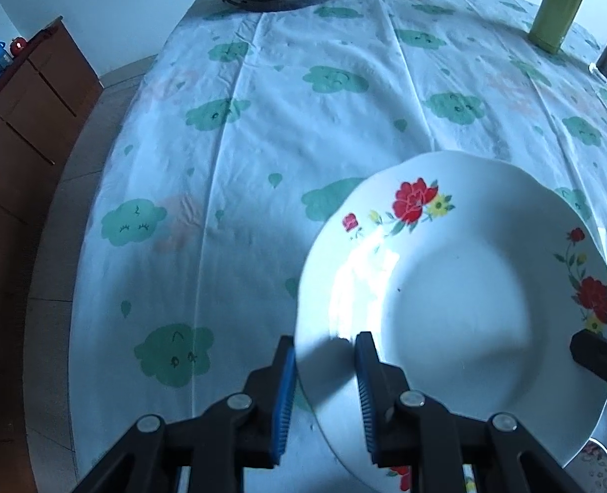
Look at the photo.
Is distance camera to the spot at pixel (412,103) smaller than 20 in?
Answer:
Yes.
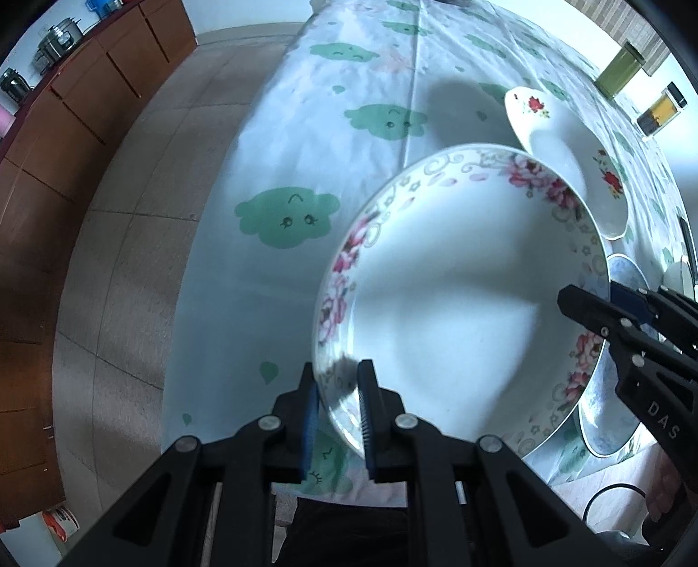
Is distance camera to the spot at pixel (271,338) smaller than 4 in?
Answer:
No.
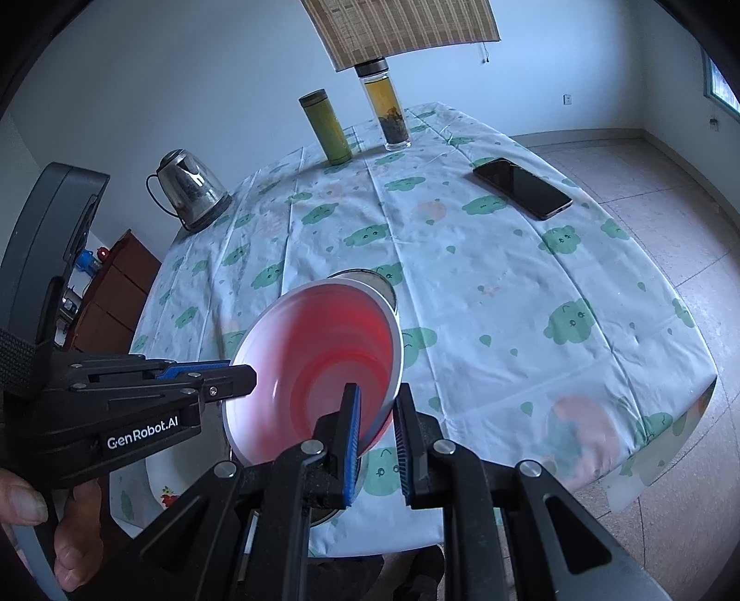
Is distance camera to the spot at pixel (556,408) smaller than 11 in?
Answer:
Yes.
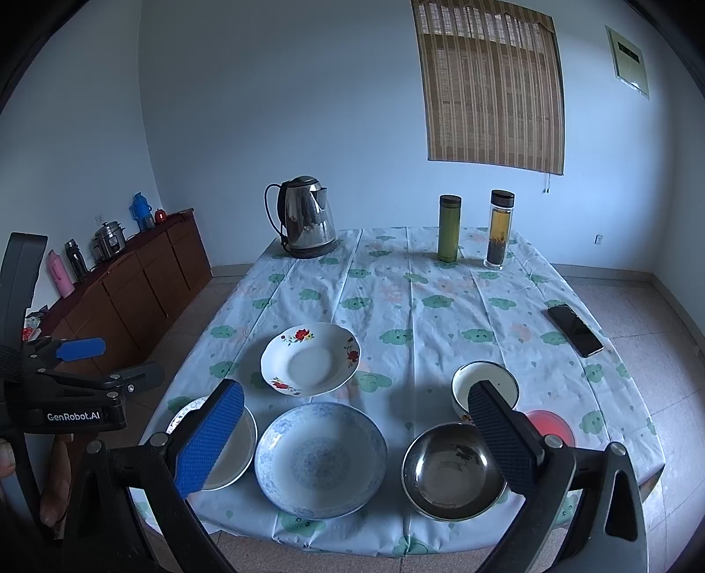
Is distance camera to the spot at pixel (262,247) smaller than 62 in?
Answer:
No.
